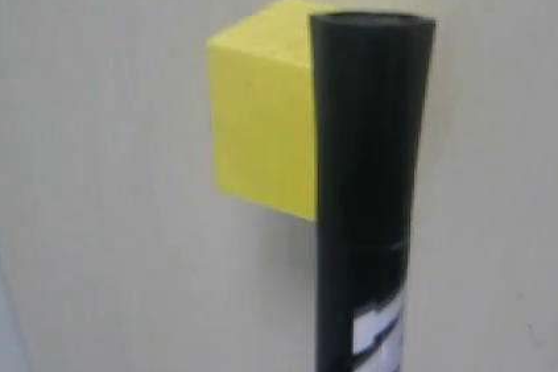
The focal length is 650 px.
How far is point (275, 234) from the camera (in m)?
0.34
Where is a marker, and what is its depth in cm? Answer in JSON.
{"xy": [364, 238], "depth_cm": 8.6}
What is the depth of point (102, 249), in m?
0.40
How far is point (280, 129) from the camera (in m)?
0.22
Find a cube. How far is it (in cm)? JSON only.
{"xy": [263, 120], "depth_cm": 22.5}
